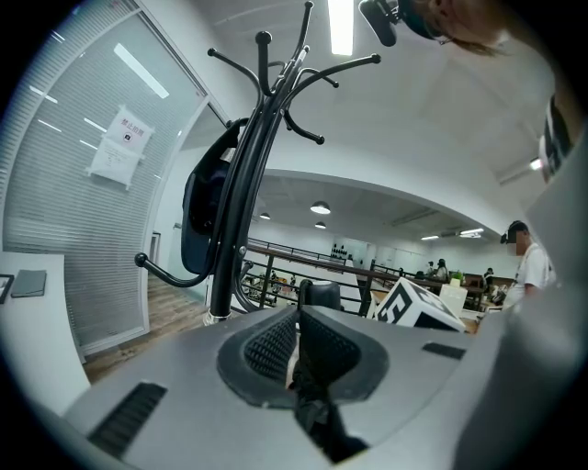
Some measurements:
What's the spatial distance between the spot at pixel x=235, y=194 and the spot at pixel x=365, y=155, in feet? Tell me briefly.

~6.9 feet

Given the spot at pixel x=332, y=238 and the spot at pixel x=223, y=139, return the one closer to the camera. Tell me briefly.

Should be the spot at pixel x=223, y=139.

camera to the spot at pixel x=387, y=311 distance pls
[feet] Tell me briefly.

Around 0.4 feet.

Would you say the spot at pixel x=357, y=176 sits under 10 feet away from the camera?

yes

